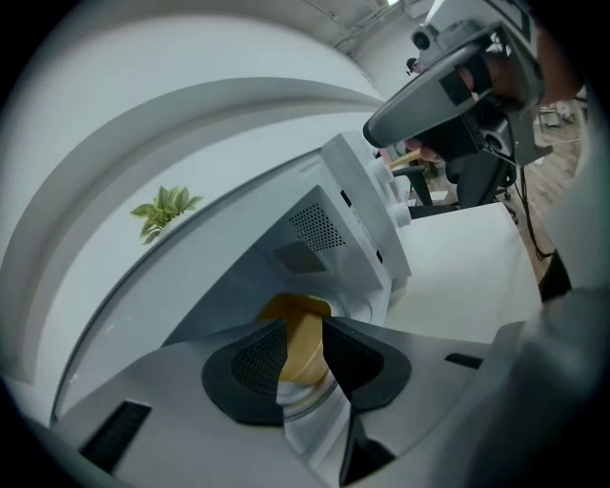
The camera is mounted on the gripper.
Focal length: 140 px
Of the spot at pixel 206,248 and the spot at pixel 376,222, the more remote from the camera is the spot at pixel 376,222.
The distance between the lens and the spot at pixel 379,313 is 179 mm.
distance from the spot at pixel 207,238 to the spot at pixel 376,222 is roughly 186 mm
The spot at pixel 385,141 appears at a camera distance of 79 mm.
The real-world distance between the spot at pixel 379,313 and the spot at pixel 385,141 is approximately 202 mm.
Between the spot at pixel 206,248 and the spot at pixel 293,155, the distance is 109 mm.
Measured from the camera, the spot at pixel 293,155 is 121 mm away.
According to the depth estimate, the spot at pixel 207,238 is 67 mm from the camera.
